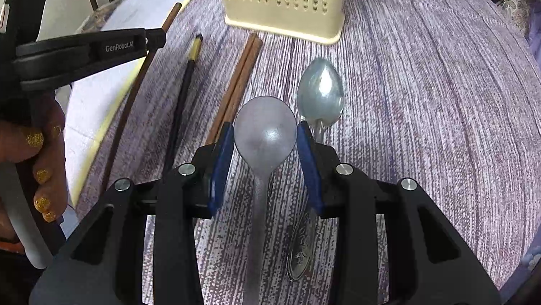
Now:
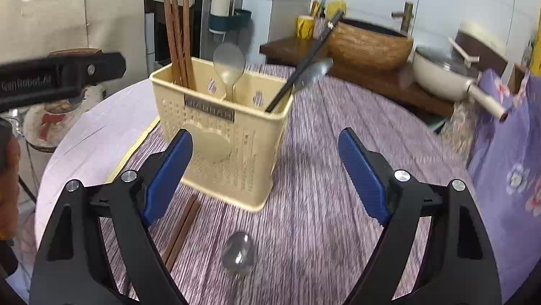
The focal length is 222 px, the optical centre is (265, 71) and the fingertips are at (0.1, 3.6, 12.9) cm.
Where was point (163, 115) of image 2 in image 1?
out of view
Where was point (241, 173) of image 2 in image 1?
out of view
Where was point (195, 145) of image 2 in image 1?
out of view
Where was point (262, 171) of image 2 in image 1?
out of view
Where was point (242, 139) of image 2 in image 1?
out of view
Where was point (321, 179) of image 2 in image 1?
[395, 15]
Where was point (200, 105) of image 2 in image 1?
out of view
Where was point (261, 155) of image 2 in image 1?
out of view
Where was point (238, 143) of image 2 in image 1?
out of view
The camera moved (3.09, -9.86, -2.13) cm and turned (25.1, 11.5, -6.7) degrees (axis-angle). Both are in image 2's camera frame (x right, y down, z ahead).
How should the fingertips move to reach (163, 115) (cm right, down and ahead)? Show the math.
In image 1: out of view, so can't triangulate
Estimated depth ~ 21.4 cm
Right of the camera ~ -10.8 cm
Down from the camera ~ 4.7 cm
Offset = (right, down, depth) - fingertips = (-10.8, 4.7, 21.4) - (0.1, 3.6, 12.9) = (-10.9, 1.1, 8.5) cm
Would the fingertips close on that exact spot? no
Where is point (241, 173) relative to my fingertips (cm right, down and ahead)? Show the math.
In image 1: out of view, so can't triangulate
Estimated depth ~ 21.0 cm
Right of the camera ~ -2.5 cm
Down from the camera ~ 10.5 cm
Offset = (right, down, depth) - fingertips = (-2.5, 10.5, 21.0) - (0.1, 3.6, 12.9) = (-2.6, 6.9, 8.1) cm
Would the fingertips close on that exact spot? no
